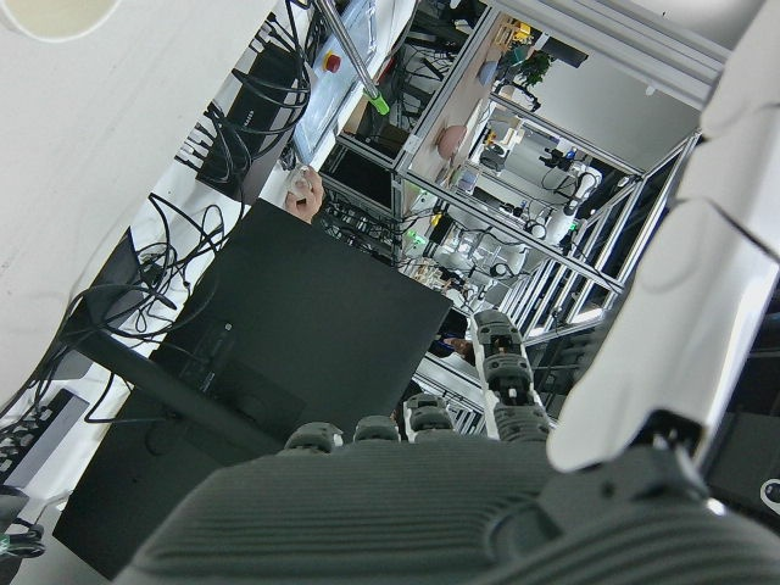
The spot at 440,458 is 33cm above the table.
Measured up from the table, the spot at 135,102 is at 0cm.
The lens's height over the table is 31cm.
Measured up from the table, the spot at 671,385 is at 34cm.
